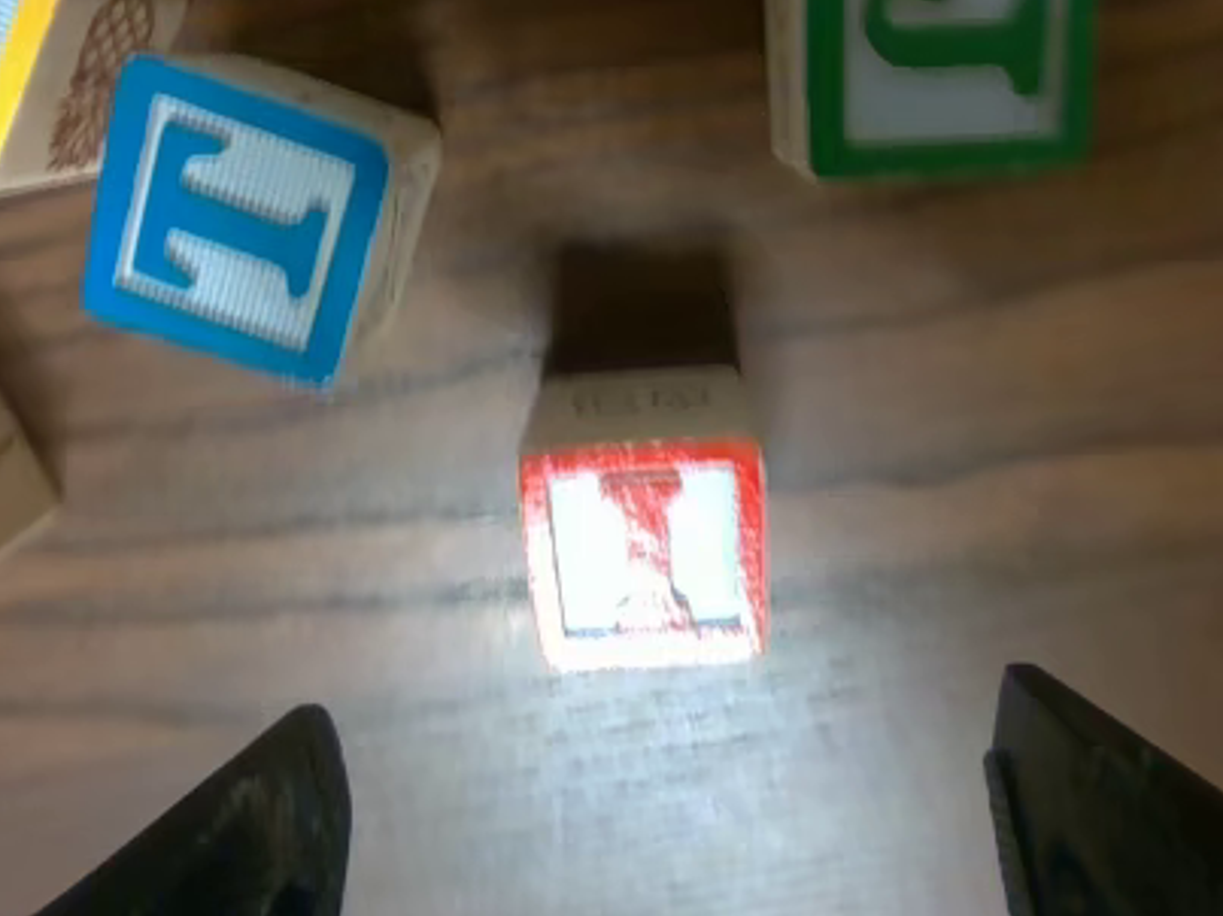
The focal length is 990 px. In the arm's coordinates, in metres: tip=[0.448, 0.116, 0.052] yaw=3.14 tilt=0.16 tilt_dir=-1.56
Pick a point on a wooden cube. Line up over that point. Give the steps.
Wooden cube: at (638, 447)
Spot straight below the gripper: (640, 624)
Error right in the picture ~ 0.000 m
Error up in the picture ~ 0.024 m
Picture right, in the arm's axes = (cos(yaw), sin(yaw)) = (cos(3.14), sin(3.14)) = (-1.000, 0.002)
Picture up, in the arm's axes = (-sin(yaw), cos(yaw)) = (-0.002, -1.000)
Move = error right * picture right + error up * picture up = 0.000 * (-1.000, 0.002) + 0.024 * (-0.002, -1.000) = (0.000, -0.024) m
Goal = tip + move = (0.448, 0.116) + (0.000, -0.024) = (0.448, 0.092) m
Length of the move = sqrt(0.000**2 + (-0.024)**2) = 0.024 m
Lined up before the move (within 0.02 m)? 0.024 >= 0.02, so no
